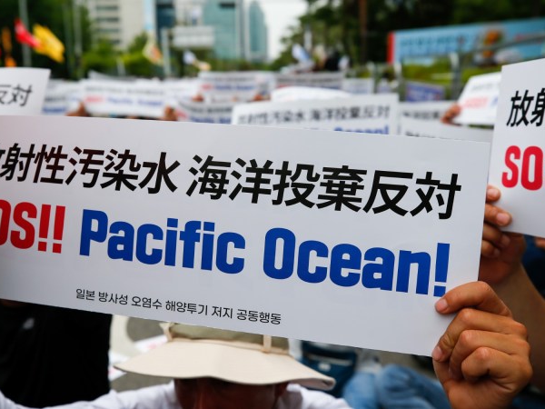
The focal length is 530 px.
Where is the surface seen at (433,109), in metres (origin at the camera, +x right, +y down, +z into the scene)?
(1.36, -0.80, 4.52)

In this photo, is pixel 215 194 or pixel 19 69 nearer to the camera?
pixel 215 194

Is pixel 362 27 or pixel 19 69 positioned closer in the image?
pixel 19 69

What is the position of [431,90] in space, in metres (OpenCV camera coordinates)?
(2.41, -1.73, 8.15)

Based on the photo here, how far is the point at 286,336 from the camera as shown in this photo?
1.17 m

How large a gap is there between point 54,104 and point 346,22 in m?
32.3

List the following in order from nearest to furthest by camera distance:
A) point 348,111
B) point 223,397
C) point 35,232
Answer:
point 35,232 < point 223,397 < point 348,111

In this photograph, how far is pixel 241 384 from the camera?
1.48m

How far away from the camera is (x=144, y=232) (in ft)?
4.03

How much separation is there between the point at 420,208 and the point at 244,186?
15.2 inches

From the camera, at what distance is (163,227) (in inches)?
48.2

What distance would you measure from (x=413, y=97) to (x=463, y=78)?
3.60 m

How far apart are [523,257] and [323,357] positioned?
46.3 inches

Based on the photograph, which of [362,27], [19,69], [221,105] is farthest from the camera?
[362,27]

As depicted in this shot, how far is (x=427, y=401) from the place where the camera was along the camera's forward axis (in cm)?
230

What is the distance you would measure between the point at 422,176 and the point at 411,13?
33.0 m

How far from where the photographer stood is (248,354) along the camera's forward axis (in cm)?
156

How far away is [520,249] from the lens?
1636 mm

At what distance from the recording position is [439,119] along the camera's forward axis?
14.9 feet

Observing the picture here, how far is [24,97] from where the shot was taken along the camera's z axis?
6.55 feet

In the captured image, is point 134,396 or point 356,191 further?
point 134,396

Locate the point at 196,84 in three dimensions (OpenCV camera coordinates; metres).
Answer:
(-1.02, -1.62, 7.10)

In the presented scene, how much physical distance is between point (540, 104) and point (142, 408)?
1.50 m
